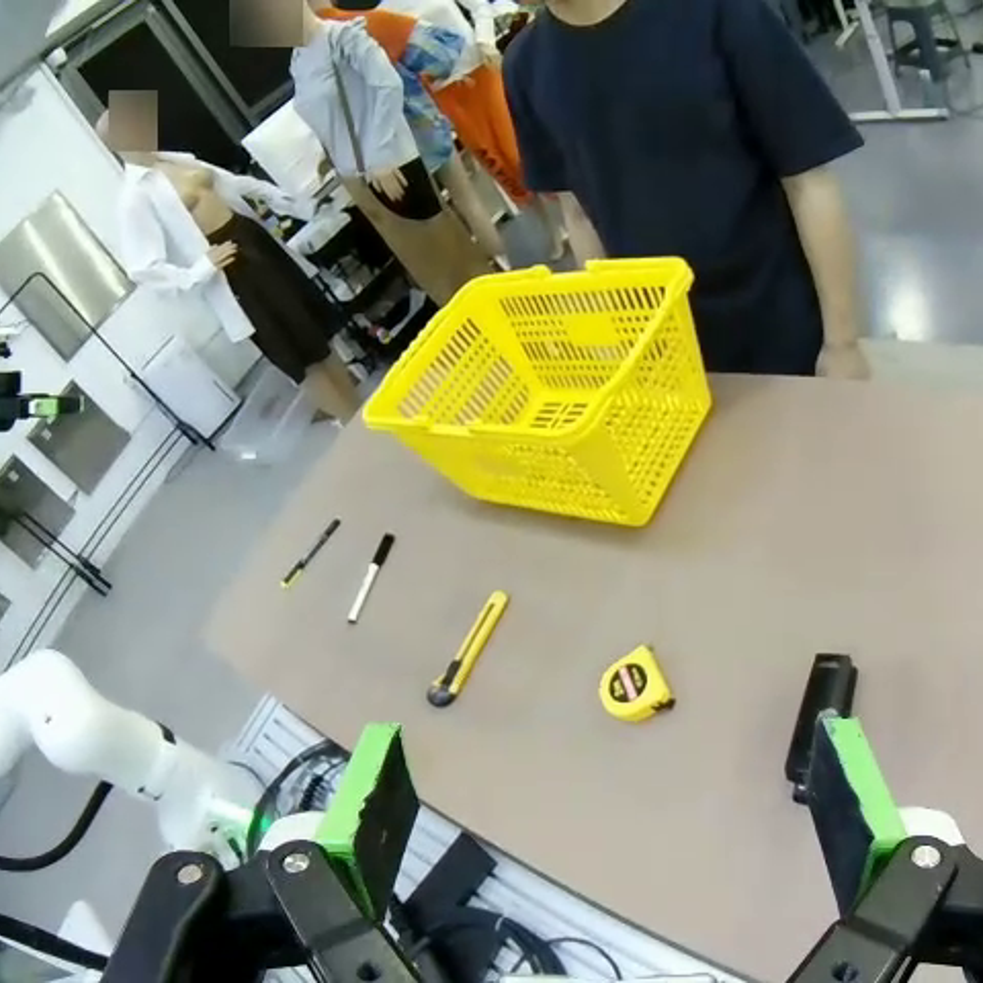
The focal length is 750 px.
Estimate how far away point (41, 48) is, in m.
2.591
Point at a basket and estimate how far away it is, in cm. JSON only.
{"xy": [553, 390], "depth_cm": 99.9}
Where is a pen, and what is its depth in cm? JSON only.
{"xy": [386, 543], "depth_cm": 98.5}
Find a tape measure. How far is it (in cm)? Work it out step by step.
Position in the image: (635, 691)
Edges: (602, 702), (661, 674)
Apparent size = √((661 − 602)² + (702 − 674)²) = 65 px
Actual size ≈ 6.0 cm
Distance = focal length × actual size ÷ apparent size = 750 × 6.0 ÷ 65 = 69.2 cm
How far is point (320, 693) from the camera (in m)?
0.861
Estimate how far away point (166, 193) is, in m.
2.079
